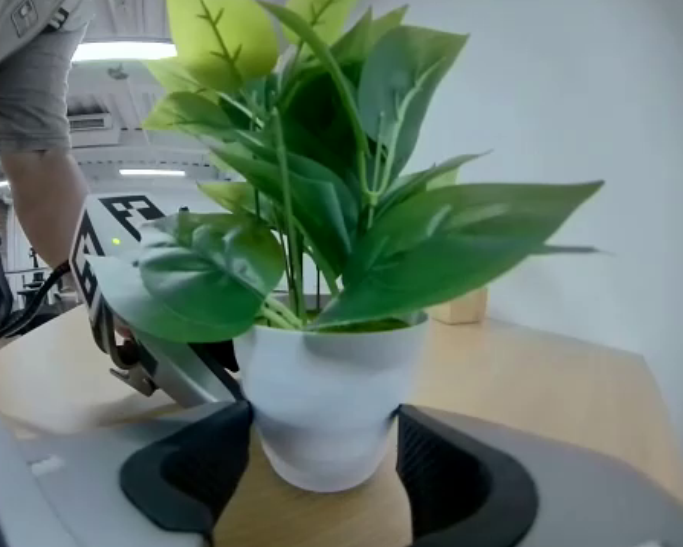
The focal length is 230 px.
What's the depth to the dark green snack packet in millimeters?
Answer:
no dark green snack packet in view
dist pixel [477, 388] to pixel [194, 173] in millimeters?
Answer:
5240
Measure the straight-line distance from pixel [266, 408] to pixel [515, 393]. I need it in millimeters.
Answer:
276
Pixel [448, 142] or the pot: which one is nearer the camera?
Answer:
pot
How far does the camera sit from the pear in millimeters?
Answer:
not in this picture
